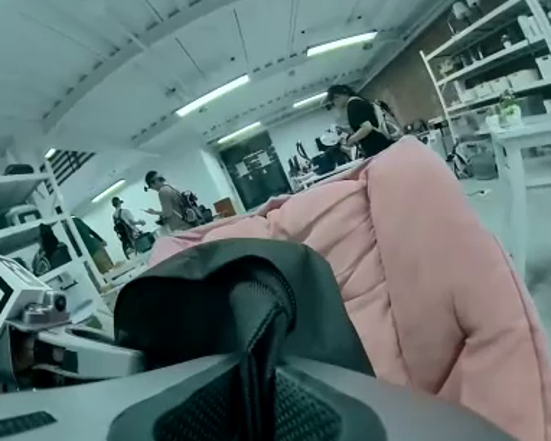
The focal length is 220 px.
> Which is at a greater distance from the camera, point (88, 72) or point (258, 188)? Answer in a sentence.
It's point (258, 188).
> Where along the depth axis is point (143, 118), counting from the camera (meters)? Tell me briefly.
3.42m or so.
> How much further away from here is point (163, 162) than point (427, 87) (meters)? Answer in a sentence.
Point (163, 162) sits 0.95m further back.
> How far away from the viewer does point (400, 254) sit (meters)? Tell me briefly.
0.33m from the camera.
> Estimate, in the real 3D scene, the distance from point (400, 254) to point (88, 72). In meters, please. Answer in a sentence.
They're about 3.22m apart.
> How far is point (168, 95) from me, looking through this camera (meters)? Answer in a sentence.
The depth is 3.19m.
